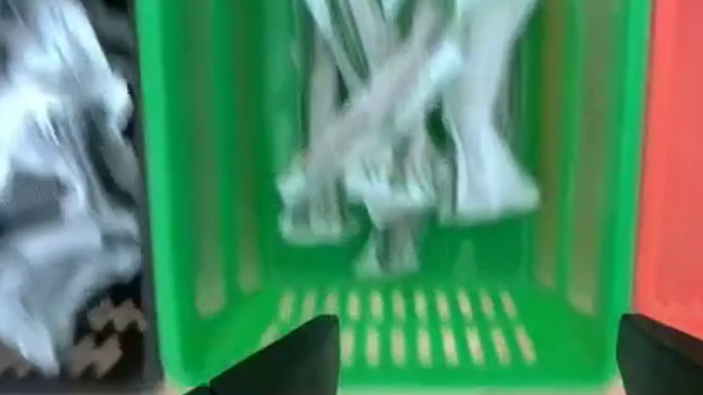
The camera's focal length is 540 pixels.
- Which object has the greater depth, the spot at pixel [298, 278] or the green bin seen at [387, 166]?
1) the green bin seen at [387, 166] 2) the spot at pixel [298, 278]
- 2
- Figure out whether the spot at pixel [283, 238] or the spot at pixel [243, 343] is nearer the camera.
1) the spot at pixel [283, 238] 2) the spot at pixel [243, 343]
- 2
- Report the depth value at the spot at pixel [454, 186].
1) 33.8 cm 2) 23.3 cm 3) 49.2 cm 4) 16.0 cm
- 4
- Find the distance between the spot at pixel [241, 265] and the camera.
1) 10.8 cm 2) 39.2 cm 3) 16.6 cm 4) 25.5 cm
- 3
